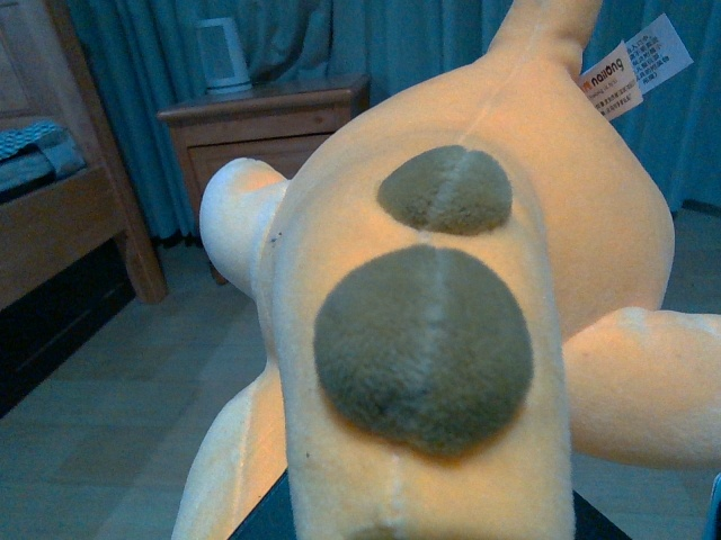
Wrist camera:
The distance from the camera to the spot at [453, 410] comes out to 69 millimeters.
The depth offset of the spot at [77, 146] relative to the spot at [388, 444] is 1035 millimeters.
Looking through the camera, the spot at [180, 132] is about 1059 millimeters away.
The distance from the camera to the spot at [412, 497] comes out to 66 millimeters.
Seen from the camera, the spot at [451, 475] lies at a depth of 70 millimeters.
Judging by eye, the spot at [334, 399] is 73 millimeters from the camera.
